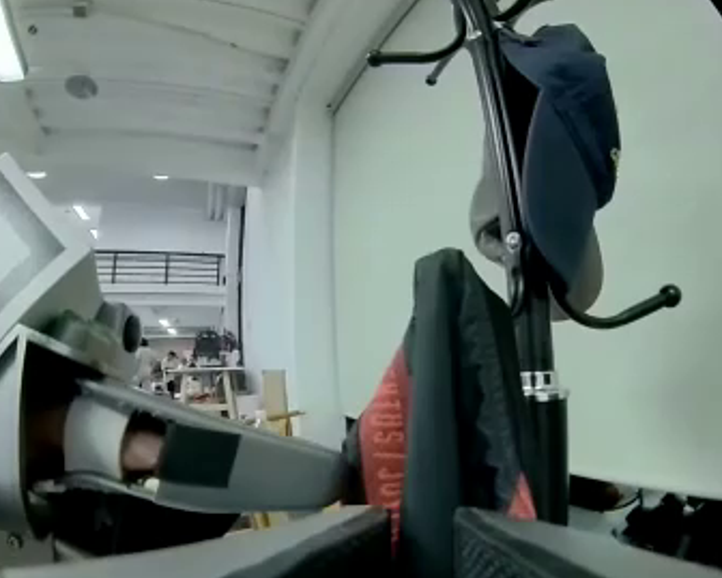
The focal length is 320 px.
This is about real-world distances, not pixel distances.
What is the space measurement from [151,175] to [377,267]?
7.923 ft

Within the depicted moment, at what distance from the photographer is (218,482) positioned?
3.73 inches

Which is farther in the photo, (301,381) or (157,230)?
(157,230)

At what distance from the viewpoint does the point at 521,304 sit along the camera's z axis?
23.1cm

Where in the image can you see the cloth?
[439, 424]

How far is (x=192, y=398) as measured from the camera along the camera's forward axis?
8.607ft

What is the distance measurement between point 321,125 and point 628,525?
2.387 m

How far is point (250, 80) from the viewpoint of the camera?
2145 mm

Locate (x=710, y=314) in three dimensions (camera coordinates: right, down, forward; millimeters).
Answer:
(519, 14, 321)

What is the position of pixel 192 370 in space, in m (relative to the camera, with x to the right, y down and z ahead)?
(-1.470, 0.653, 2.651)

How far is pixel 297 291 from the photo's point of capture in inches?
66.54

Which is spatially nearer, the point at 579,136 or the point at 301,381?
the point at 579,136

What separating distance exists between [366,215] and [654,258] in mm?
1180

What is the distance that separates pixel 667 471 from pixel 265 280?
255.6cm

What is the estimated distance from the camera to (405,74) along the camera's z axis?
1287 millimetres

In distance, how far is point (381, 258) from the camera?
1.307m

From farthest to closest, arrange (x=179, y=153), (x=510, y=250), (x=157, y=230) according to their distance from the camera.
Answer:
1. (x=157, y=230)
2. (x=179, y=153)
3. (x=510, y=250)

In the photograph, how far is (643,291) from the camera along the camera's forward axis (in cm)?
42.7
